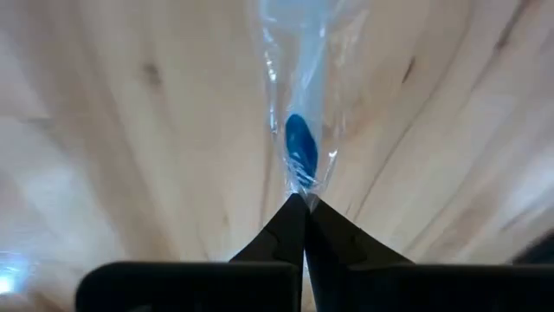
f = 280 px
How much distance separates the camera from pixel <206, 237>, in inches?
8 in
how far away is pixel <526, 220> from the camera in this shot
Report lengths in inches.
8 in
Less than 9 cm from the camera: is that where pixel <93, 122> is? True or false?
False
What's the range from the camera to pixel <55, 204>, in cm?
18 cm
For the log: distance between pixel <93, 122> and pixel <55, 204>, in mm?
85 mm
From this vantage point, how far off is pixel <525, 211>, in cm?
20 cm
